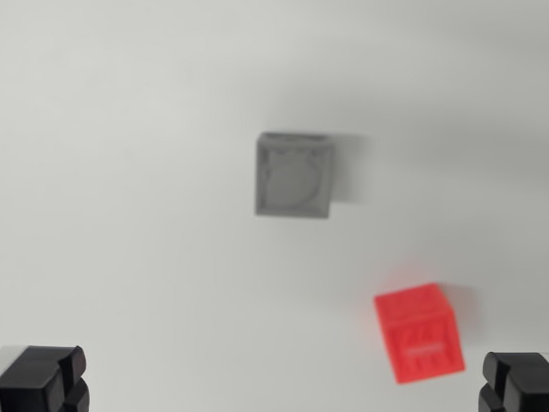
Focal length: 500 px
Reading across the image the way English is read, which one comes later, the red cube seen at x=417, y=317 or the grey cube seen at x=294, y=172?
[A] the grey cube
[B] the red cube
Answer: B
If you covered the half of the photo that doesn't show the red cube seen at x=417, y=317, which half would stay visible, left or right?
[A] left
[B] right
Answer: B
